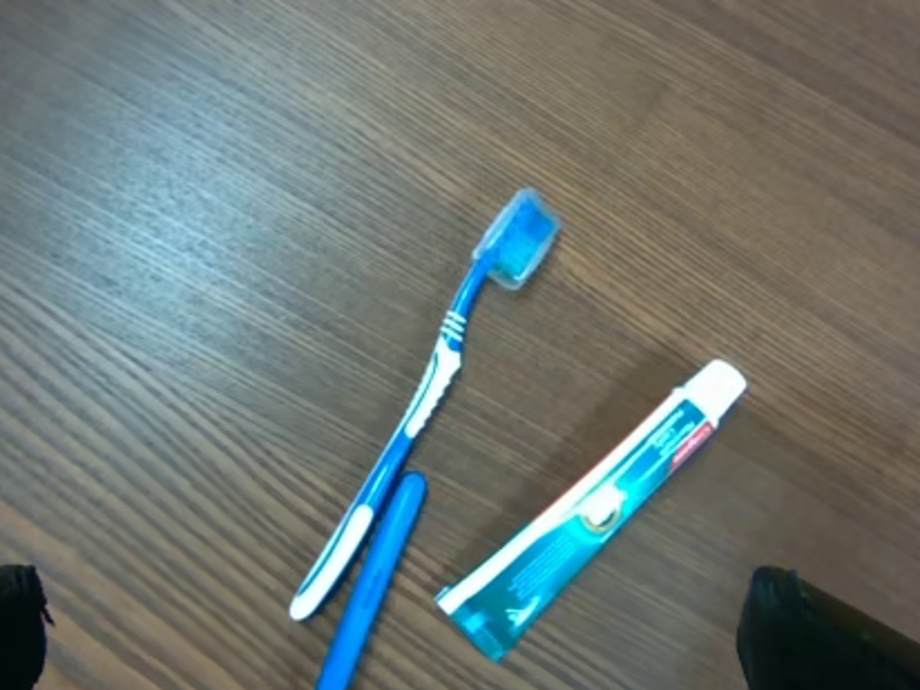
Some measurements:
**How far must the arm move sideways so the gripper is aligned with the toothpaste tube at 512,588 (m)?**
My estimate is 0.04 m right.

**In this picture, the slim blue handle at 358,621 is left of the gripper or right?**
Left, I think.

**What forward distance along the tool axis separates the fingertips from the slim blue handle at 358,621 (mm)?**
About 120 mm, forward only.

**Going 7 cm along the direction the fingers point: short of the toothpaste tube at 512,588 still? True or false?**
true

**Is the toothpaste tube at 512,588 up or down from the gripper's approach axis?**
It's down.

